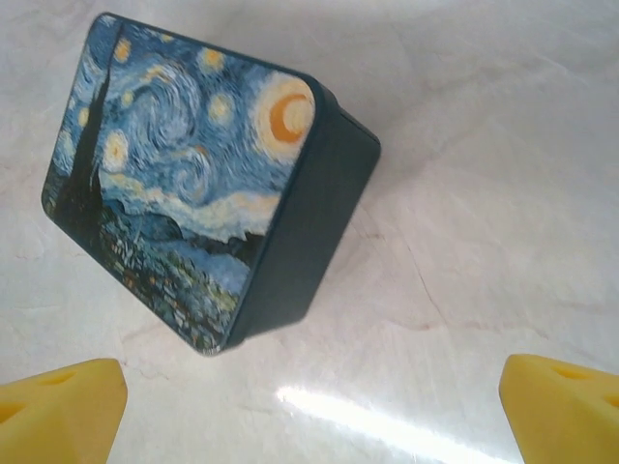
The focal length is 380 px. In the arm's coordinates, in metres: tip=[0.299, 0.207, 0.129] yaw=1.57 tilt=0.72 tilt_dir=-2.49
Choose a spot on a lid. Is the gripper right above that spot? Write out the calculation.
Lid: at (181, 137)
Going straight down, the gripper lands at: (417, 318)
Gap right in the picture ≈ -0.090 m
Gap up in the picture ≈ 0.088 m
Picture right, in the arm's axes = (cos(yaw), sin(yaw)) = (cos(1.57), sin(1.57)) = (0.001, 1.000)
Picture up, in the arm's axes = (-sin(yaw), cos(yaw)) = (-1.000, 0.001)
Move = gap right * picture right + gap up * picture up = -0.090 * (0.001, 1.000) + 0.088 * (-1.000, 0.001) = (-0.088, -0.090) m
New position = tip + move = (0.299, 0.207) + (-0.088, -0.090) = (0.211, 0.117) m
Distance to move = sqrt((-0.088)^2 + (-0.090)^2) = 0.126 m
Lined up (within 0.02 m)? 0.126 >= 0.02, so no
